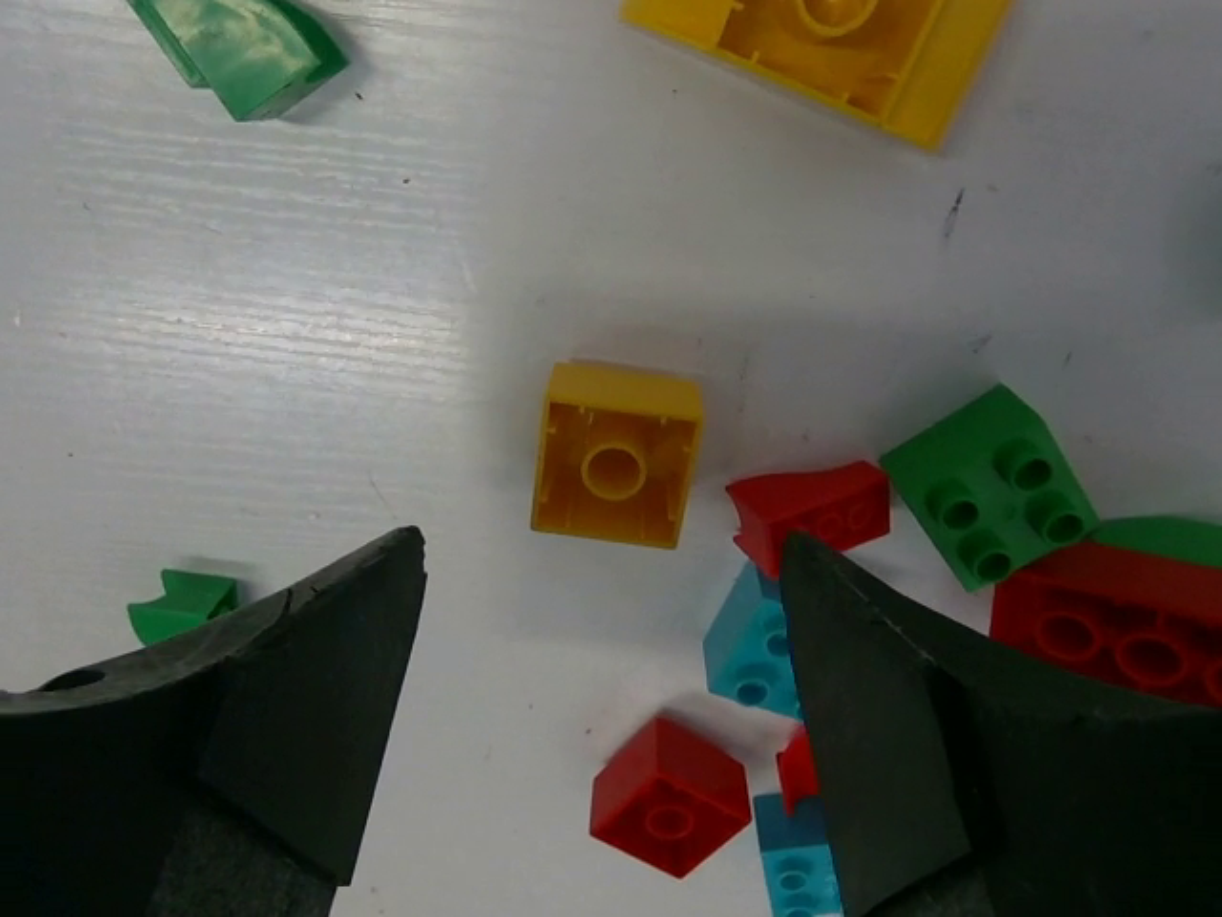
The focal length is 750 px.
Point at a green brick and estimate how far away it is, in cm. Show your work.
Position in the image: (986, 482)
Edges: (947, 418), (1034, 560)
Span in the image = √((1034 - 947)² + (560 - 418)²) = 167 px
Physical span ≈ 3.5 cm
Distance from the camera = focal length · physical span / span in the image = 750 · 3.5 / 167 = 15.7 cm
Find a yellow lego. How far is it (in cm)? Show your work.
Position in the image: (621, 428)
Edges: (606, 540), (629, 369)
Span in the image = √((629 - 606)² + (540 - 369)²) = 173 px
Physical span ≈ 3.7 cm
Distance from the camera = focal length · physical span / span in the image = 750 · 3.7 / 173 = 16.0 cm
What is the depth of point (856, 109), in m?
0.12
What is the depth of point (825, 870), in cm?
21.1
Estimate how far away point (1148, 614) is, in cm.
15.7
